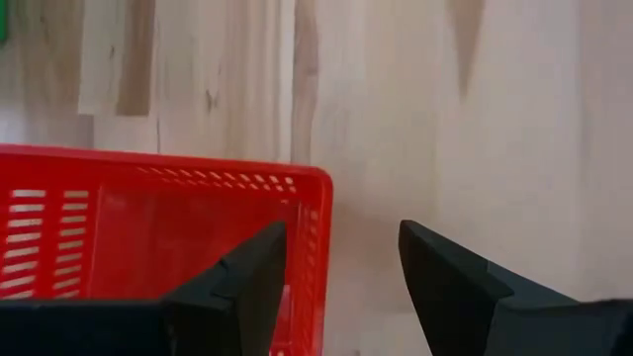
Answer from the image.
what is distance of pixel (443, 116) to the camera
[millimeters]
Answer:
209 mm.
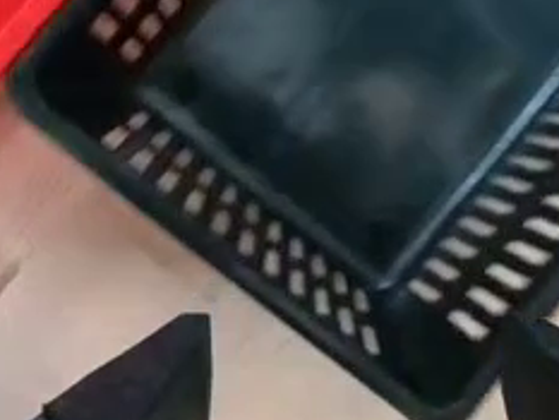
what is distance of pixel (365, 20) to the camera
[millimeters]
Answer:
211 mm.
